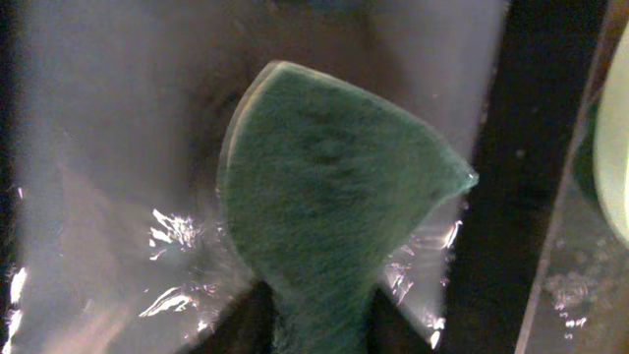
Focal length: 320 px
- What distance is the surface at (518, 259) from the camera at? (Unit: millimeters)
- 117 mm
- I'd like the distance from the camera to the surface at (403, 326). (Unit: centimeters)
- 6.3 cm
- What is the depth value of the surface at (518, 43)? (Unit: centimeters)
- 12.6 cm
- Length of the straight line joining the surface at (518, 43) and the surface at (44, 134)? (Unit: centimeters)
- 18.2 cm
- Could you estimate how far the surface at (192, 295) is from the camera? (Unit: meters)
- 0.130 m
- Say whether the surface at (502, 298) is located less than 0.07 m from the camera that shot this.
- no
